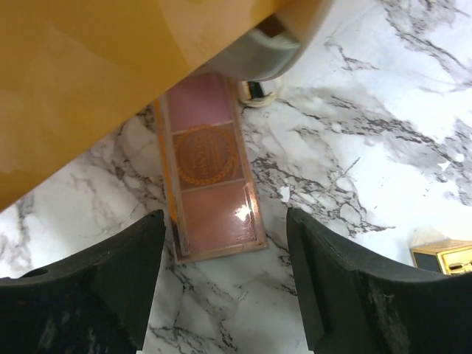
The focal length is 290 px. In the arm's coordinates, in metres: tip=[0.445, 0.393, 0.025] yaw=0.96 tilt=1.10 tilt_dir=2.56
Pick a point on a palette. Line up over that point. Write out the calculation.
Palette: pixel (210, 189)
Going straight down, the gripper lands at: (227, 217)
Offset right in the image ≈ -0.010 m
Offset up in the image ≈ 0.015 m
Image right, in the arm's axes = (cos(yaw), sin(yaw)) = (cos(0.96), sin(0.96)) = (0.574, 0.819)
Image up, in the arm's axes = (-sin(yaw), cos(yaw)) = (-0.819, 0.574)
Move = offset right · image right + offset up · image up = -0.010 · (0.574, 0.819) + 0.015 · (-0.819, 0.574) = (-0.018, 0.000) m
Target = tip + move = (0.445, 0.393) + (-0.018, 0.000) = (0.427, 0.393) m
Length of the move = √((-0.018)² + 0.000²) = 0.018 m
Already lined up (within 0.02 m)? 0.018 < 0.02, so yes
